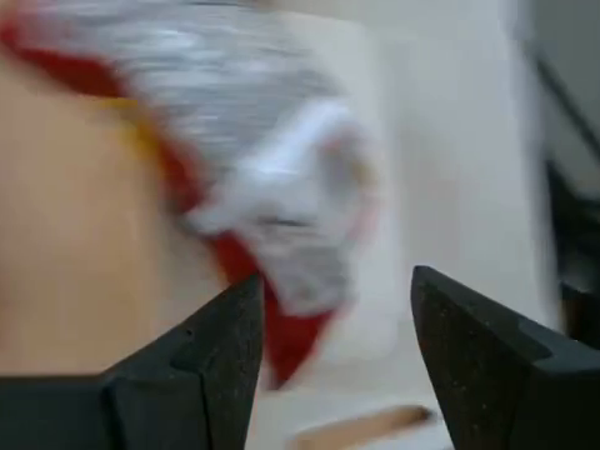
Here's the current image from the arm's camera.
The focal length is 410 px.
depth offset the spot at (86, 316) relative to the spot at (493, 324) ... 0.099 m
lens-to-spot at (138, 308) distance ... 0.177 m
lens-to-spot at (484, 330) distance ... 0.069 m
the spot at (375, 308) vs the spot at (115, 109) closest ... The spot at (115, 109)
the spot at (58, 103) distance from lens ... 0.171 m
